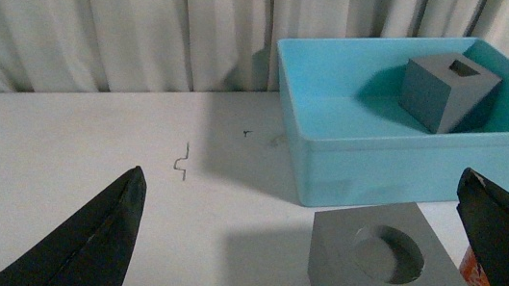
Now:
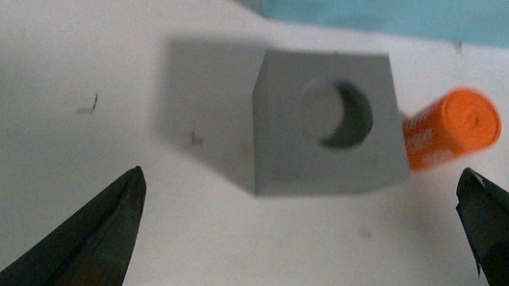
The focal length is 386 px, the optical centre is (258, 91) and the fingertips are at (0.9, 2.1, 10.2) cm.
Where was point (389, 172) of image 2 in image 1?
out of view
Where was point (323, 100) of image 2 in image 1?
[374, 248]
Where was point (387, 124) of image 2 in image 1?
[435, 256]
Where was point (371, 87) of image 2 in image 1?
[410, 227]
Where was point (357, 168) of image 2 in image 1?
out of view
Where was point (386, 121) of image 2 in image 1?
[434, 254]
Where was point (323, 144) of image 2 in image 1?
[387, 283]
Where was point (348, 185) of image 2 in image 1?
out of view
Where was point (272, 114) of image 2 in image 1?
[334, 262]
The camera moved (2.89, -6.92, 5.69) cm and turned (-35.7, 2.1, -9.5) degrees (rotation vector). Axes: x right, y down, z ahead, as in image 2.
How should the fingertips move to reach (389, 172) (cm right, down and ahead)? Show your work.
Match in image 1: out of view, so can't triangulate
Depth by eye ≈ 24.0 cm
Right of the camera = (x - centre x) × depth / focal length = (389 - 258) × 24.0 / 386 = 8.1 cm
Down from the camera = (y - centre y) × depth / focal length = (172 - 91) × 24.0 / 386 = 5.0 cm
From the fingertips = (right, down, depth) - fingertips = (8.1, 5.0, 24.0) - (0.9, 2.1, 10.2) = (7.2, 2.9, 13.8) cm
Between the fingers? no
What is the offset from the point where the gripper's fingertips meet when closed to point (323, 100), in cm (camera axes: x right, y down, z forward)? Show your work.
Match in image 1: (374, 248)
Lens distortion: small
Corrected for the turn = (374, 248) rotated by (35.7, -2.1, 9.5) degrees = (346, 13)
Parallax in y = 13 - 100 = -87 px
Pixels from centre = 13 - 91 = -78 px
Depth = (focal length × move down - pixels from centre × move ahead) / parallax = (386 × (-6.92) - (-78) × 5.69) / (-87) = (-2671.12 - (-443.82)) / (-87) = -2227.3 / (-87) = 25.6 cm
Right of the camera = (x - centre x) × depth / focal length = (323 - 258) × 25.6 / 386 = 4.3 cm
Down from the camera = (y - centre y) × depth / focal length = (100 - 91) × 25.6 / 386 = 0.6 cm
From the fingertips = (right, down, depth) - fingertips = (4.3, 0.6, 25.6) - (0.9, 2.1, 10.2) = (3.4, -1.5, 15.4) cm
Between the fingers? no
